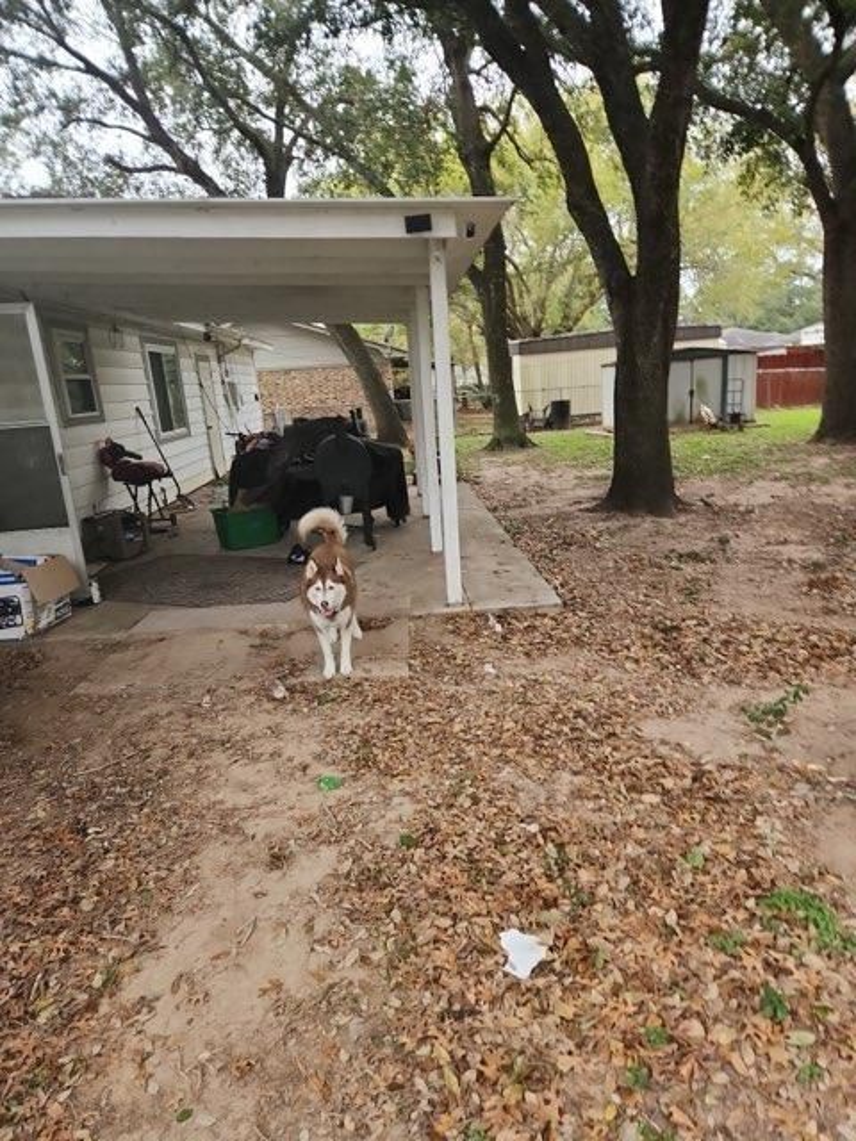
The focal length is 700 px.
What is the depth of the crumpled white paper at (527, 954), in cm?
217.9
